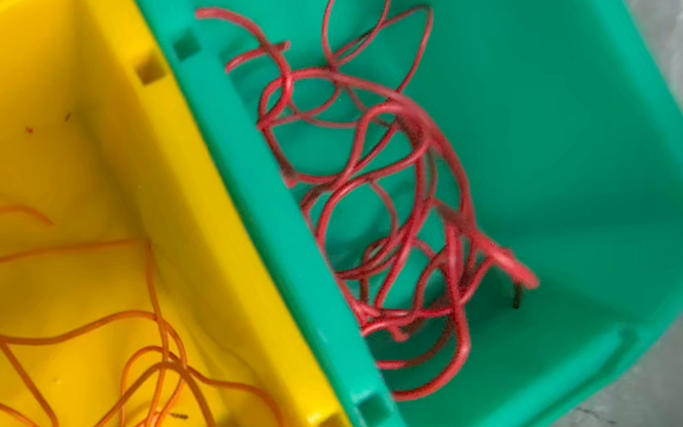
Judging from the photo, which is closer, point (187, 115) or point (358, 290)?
point (187, 115)

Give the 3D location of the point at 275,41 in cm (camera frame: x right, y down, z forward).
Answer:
(-2.6, -6.0, 21.0)

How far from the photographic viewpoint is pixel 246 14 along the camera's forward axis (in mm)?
189

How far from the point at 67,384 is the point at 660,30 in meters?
0.293

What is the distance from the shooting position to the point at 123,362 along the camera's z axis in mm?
174

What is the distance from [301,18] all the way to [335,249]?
0.266ft

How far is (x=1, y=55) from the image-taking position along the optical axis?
0.391 ft

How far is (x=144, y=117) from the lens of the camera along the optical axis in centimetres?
12.2

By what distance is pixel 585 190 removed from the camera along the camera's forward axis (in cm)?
20.7

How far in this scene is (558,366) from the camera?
200mm

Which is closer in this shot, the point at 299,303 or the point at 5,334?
the point at 299,303

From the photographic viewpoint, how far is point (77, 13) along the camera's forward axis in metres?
0.124

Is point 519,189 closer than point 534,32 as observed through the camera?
No

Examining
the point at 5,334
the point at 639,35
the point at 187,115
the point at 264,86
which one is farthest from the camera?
the point at 264,86

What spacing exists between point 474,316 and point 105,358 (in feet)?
0.465

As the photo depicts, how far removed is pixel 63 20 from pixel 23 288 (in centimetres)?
8.7

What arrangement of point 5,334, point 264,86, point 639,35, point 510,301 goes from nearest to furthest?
1. point 5,334
2. point 639,35
3. point 264,86
4. point 510,301

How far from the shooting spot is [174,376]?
0.181 meters

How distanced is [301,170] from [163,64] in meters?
0.097

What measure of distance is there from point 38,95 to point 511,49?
5.92 inches

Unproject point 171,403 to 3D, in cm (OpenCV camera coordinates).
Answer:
(-5.8, 6.1, 17.6)

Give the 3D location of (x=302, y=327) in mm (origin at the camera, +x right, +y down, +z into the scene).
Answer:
(-10, 25, 129)

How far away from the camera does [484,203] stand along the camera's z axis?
0.237 m
